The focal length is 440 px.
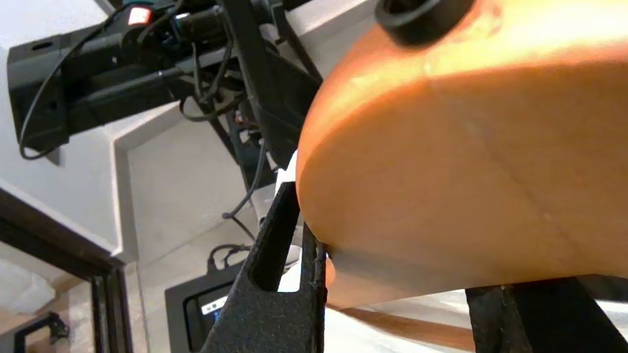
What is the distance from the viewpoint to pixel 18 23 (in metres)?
1.457

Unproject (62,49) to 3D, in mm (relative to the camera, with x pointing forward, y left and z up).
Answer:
(513, 277, 142)

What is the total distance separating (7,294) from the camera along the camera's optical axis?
4.473ft

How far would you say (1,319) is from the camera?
1.499m

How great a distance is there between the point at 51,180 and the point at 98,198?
0.177 metres

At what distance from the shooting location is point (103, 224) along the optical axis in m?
1.460

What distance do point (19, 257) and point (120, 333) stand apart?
358 millimetres

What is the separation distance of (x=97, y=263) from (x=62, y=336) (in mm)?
228

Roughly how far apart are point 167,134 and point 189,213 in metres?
0.421

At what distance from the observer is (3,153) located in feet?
4.055

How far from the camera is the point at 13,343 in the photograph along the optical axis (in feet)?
4.322

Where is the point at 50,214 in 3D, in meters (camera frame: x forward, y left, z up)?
(1.280, 0.718, -0.103)

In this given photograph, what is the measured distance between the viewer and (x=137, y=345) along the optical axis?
4.347 feet

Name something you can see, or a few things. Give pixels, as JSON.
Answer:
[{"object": "wooden hanger", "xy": [565, 131]}]

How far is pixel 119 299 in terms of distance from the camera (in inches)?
56.07
